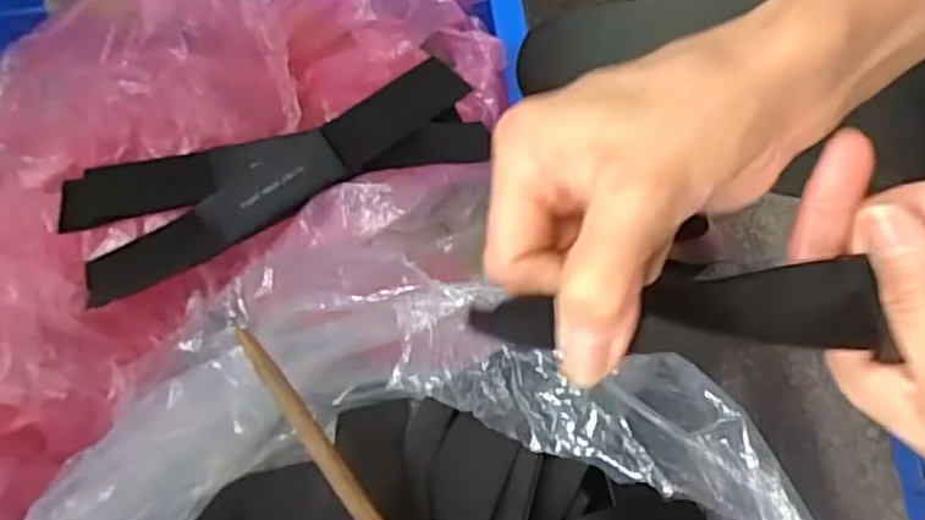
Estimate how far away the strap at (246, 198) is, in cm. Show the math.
Endpoints: (61, 233), (467, 83)
True size: about 31.7 cm
Size in pixels = sqrt((467 - 61)^2 + (233 - 83)^2) = 433 px
Focal length: about 770 px
Depth = focal length * true size / size in pixels = 770 * 31.7 / 433 = 56.4 cm
